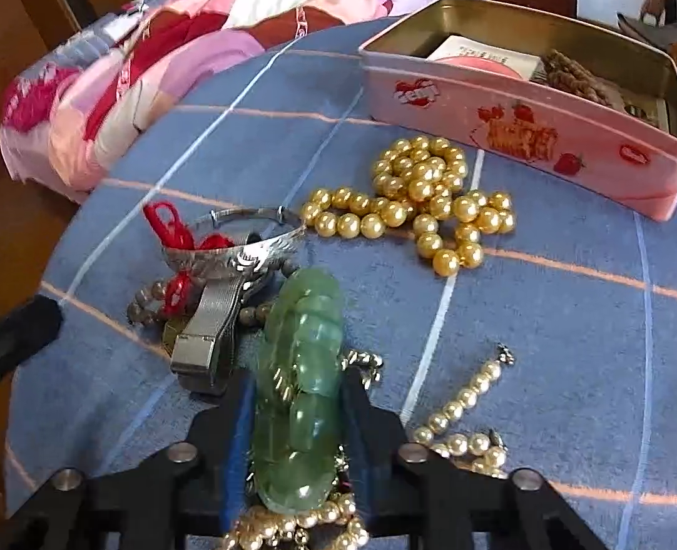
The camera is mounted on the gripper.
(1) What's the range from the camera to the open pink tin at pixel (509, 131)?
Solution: About 17.5cm
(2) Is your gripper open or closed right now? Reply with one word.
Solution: Closed
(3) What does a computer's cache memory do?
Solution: Stores frequently used data for quick access
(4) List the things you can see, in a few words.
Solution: Green bracelet, bead strings, silver bangle, metal strap, pink tin
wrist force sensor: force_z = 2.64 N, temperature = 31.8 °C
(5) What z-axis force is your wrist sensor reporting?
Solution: My wrist sensor is reporting a z-axis force of 2.64 N.
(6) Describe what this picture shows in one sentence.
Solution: A gripper holds a green beaded bracelet above a table with a blue checked cloth, where bead strings, a silver bangle and an open pink tin are lying.
